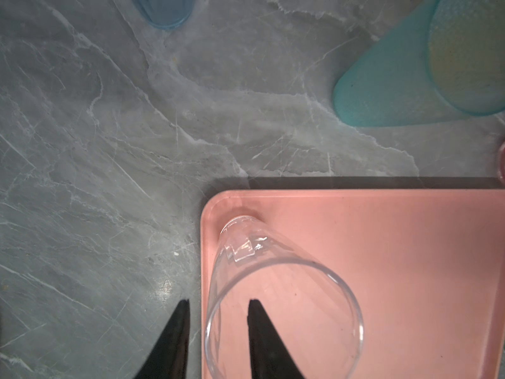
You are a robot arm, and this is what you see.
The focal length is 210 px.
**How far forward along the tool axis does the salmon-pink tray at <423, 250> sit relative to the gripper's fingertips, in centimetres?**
13.6 centimetres forward.

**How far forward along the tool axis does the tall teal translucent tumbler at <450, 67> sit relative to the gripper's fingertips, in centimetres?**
7.6 centimetres forward.

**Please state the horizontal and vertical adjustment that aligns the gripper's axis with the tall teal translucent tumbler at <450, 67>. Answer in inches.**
It's 5.1 inches right and 3.6 inches up in the gripper's frame.

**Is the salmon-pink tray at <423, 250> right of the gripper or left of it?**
Right, as far as I can tell.

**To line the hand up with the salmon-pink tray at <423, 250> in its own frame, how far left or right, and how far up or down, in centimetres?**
Aligning the claw with the salmon-pink tray at <423, 250> in the gripper's frame takes 24.4 centimetres right and 8.9 centimetres down.

